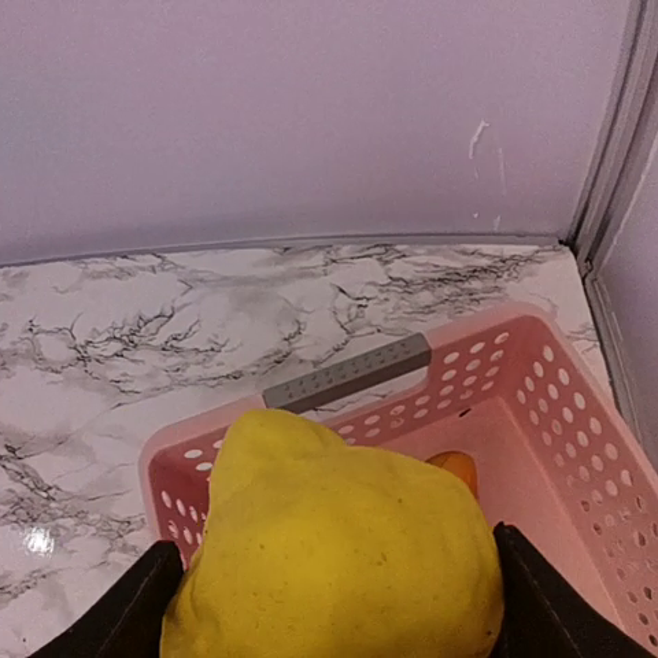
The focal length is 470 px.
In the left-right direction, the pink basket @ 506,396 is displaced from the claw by 0.11 m to the right.
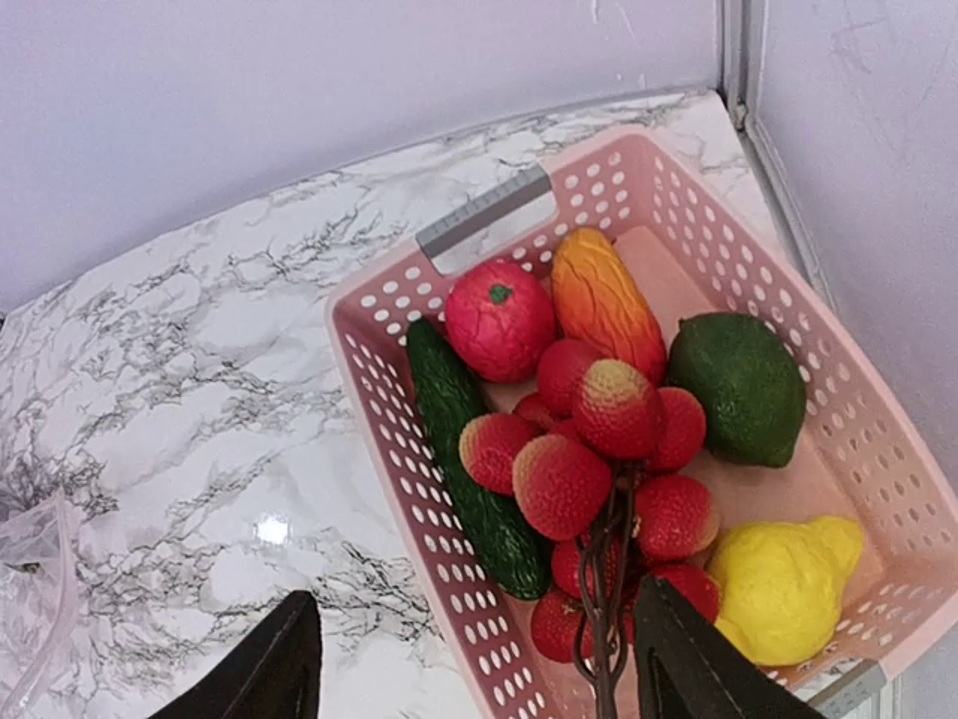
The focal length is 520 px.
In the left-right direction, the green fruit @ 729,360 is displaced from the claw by 0.12 m to the right.
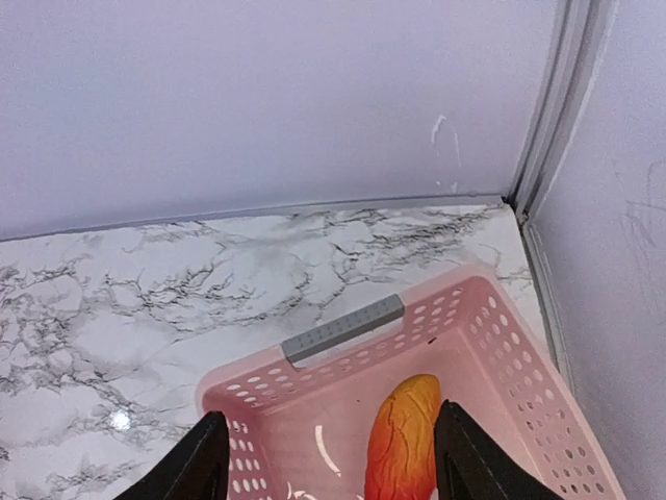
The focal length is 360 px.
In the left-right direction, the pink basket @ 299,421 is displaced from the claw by 0.02 m to the left.
